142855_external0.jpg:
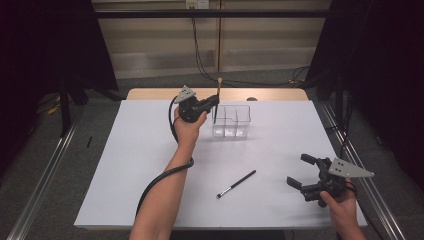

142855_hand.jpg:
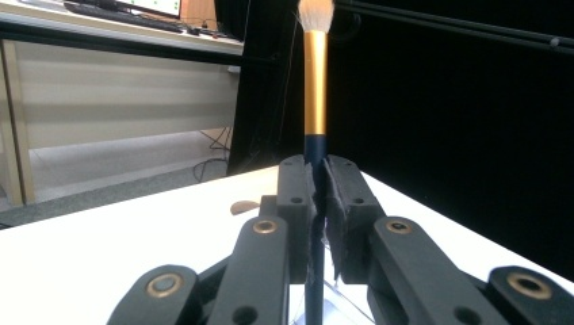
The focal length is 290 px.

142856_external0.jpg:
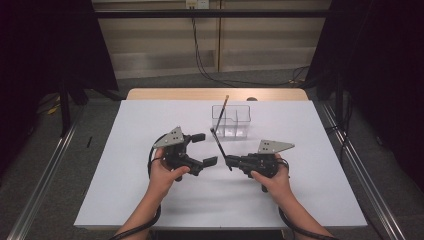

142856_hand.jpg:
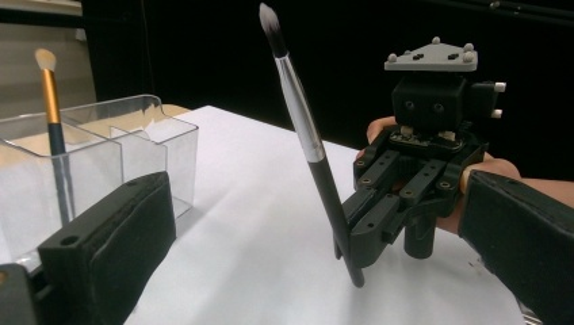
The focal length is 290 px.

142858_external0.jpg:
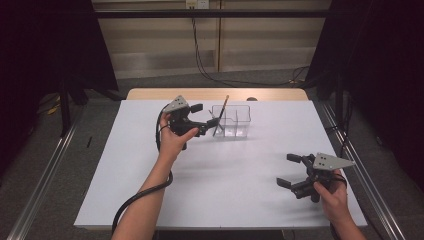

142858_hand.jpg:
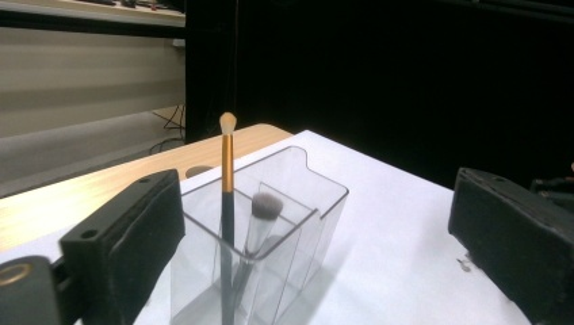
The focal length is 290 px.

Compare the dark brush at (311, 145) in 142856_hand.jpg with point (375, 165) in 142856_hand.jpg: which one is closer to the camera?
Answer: Should be the dark brush at (311, 145) in 142856_hand.jpg.
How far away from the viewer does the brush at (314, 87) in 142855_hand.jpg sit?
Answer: Around 10.2cm.
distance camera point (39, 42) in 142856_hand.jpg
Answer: Close to 131.4cm.
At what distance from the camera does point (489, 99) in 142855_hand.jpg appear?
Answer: The camera is 94.7cm from point (489, 99) in 142855_hand.jpg.
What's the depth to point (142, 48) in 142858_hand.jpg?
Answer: Estimated at 145.1cm.
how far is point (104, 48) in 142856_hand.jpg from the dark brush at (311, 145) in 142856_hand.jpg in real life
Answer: It's about 139.8cm.
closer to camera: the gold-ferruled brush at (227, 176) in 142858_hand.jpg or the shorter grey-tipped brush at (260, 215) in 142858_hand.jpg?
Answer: the shorter grey-tipped brush
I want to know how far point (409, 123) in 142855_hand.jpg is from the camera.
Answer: It's roughly 113.8cm from the lens.
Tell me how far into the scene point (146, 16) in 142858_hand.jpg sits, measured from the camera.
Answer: Estimated at 135.3cm.
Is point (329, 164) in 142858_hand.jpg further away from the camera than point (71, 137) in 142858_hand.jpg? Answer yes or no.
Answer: No.
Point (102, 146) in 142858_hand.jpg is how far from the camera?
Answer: Point (102, 146) in 142858_hand.jpg sits about 163.4cm away.
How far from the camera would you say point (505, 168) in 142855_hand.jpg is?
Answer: Looks like 94.8cm.
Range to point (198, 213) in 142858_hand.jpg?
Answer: Roughly 17.2cm from the viewpoint.
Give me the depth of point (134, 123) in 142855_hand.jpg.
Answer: Around 139.7cm.
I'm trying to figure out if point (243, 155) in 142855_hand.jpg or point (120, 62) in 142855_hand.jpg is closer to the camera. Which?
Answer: The nearer one is point (120, 62) in 142855_hand.jpg.
